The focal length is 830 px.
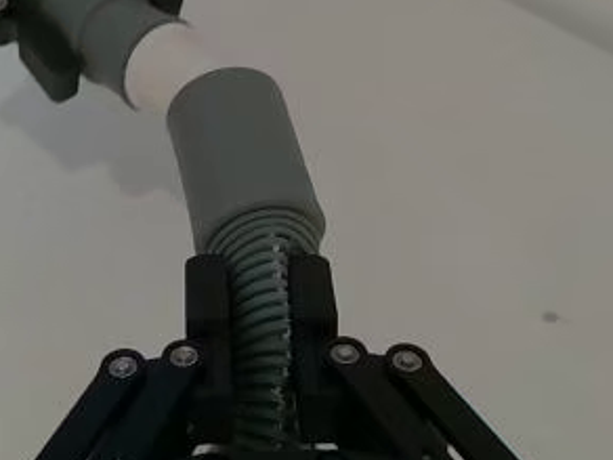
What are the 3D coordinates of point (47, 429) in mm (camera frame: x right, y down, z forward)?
(-79, 60, 247)

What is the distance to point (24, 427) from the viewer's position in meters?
0.247

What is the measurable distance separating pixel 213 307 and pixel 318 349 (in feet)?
0.069

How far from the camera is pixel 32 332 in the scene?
0.270 m

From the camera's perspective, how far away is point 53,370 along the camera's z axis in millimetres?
261

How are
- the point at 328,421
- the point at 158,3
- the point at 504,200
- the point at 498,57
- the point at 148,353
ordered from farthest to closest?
the point at 498,57
the point at 504,200
the point at 148,353
the point at 158,3
the point at 328,421

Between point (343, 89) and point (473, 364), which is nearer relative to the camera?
point (473, 364)

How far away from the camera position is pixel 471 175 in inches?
12.79

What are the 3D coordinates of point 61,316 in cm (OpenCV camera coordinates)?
(-8.3, 2.9, 27.5)

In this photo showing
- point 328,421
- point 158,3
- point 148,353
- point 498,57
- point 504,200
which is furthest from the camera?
point 498,57

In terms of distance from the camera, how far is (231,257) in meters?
0.169

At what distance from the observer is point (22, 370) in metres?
0.260

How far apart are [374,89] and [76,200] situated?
137 millimetres

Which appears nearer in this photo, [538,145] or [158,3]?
[158,3]

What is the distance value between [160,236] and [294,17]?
0.151 metres

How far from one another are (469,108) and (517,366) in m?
0.126

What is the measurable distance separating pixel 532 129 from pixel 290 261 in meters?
0.206

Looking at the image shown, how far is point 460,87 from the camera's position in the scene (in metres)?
0.363

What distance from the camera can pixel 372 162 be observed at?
328 mm

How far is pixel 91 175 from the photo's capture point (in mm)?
320

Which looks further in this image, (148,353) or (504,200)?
(504,200)

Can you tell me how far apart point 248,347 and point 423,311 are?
130 mm

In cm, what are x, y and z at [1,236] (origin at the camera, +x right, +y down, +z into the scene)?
(-11.3, 0.2, 29.7)
